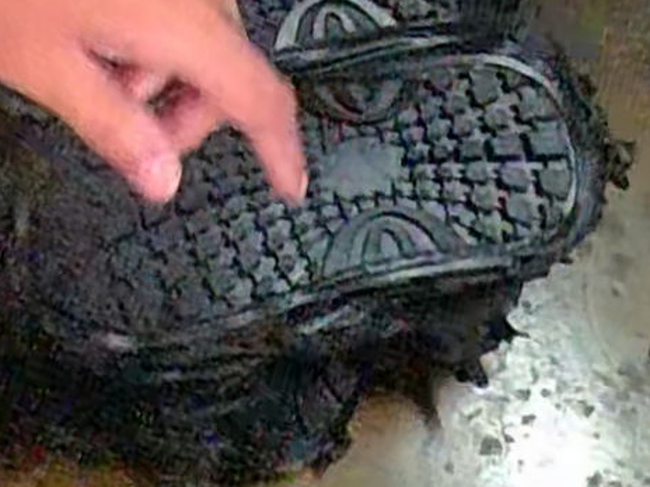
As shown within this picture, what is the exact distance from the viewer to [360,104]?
54.5 centimetres

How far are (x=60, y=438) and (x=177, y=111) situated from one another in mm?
336

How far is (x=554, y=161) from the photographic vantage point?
0.54 m

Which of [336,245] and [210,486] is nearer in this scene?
[336,245]

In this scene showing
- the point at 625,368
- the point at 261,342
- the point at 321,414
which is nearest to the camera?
the point at 261,342

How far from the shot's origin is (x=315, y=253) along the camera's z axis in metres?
0.51

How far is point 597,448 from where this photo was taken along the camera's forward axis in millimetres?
640

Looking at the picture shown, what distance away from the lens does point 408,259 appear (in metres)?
0.52

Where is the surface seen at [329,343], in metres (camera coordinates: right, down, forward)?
(0.003, 0.053, 0.536)

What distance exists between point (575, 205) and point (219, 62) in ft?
0.92

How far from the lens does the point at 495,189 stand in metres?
0.53

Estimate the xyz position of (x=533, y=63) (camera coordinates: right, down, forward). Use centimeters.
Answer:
(11.3, -9.7, 55.5)

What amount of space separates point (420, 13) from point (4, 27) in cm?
31.0

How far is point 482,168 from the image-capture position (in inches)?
20.86

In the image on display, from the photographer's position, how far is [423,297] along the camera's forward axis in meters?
0.53

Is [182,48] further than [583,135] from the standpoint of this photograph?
No

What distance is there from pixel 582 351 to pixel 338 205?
245 mm

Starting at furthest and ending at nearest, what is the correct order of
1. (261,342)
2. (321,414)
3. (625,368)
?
(625,368)
(321,414)
(261,342)

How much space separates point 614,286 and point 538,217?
0.607 feet

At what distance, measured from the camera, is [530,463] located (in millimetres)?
631

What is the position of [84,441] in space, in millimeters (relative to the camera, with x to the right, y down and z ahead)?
(-143, 118, 604)

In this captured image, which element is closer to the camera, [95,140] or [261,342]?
[95,140]

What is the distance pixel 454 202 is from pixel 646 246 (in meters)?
0.34
